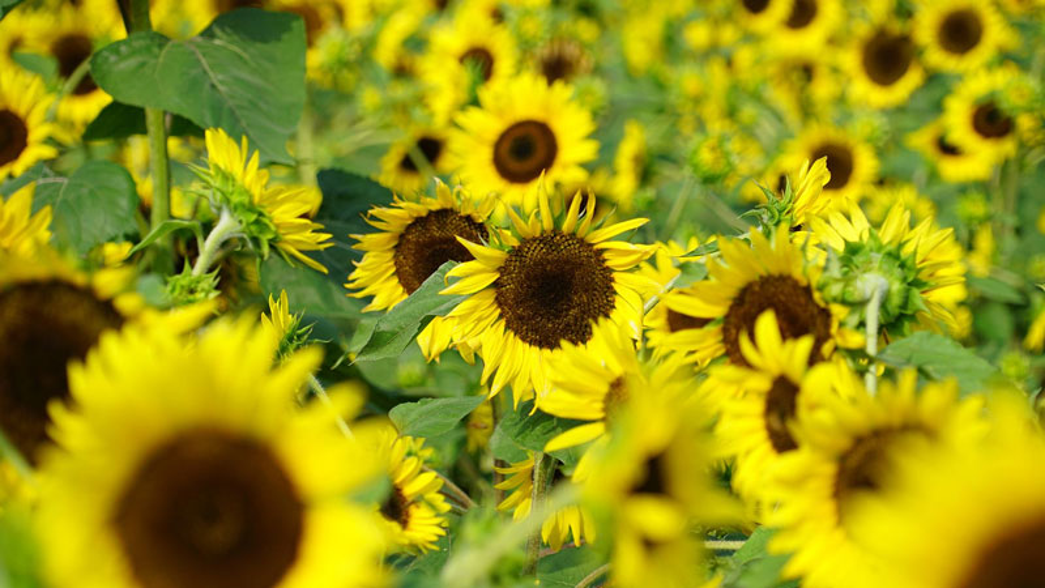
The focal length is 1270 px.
**Question:** What's the span of the yellow sunflower at (545,293) along its longest direction?
a) 14.3 cm b) 125.7 cm c) 60.9 cm d) 29.5 cm
**Answer:** a) 14.3 cm

**Question:** Work out how far the sunflower center disc at (554,289) is from the yellow sunflower at (545,293). Report lengths in cm.
**Answer:** 0.7 cm

**Question:** Is the width of the sunflower center disc at (554,289) above 5 cm?
a) Yes b) No
**Answer:** a) Yes

**Question:** Please identify which of the yellow sunflower at (545,293) and the green leaf at (218,75) is nearest the camera.
a) the green leaf b) the yellow sunflower
**Answer:** b) the yellow sunflower

